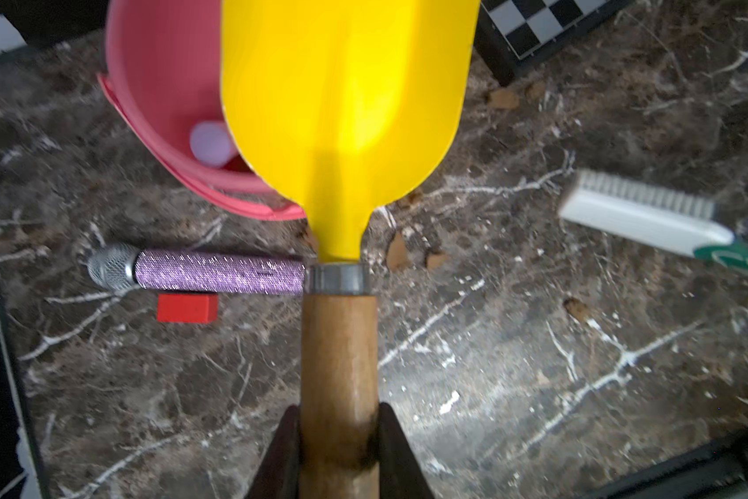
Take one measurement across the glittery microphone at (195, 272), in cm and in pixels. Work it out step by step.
Actual size: about 4.0 cm
Edges: (195, 290), (196, 252)
Size in the image = sqrt((196 - 195)^2 + (290 - 252)^2) = 38 px
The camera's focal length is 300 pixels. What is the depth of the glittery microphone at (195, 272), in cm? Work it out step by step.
Depth = focal length * actual size / size in the image = 300 * 4.0 / 38 = 31.6 cm
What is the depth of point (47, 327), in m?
0.358
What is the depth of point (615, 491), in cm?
33.9
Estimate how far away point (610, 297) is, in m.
0.357
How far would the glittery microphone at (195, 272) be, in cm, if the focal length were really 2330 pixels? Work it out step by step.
Depth = focal length * actual size / size in the image = 2330 * 4.0 / 38 = 245.3 cm
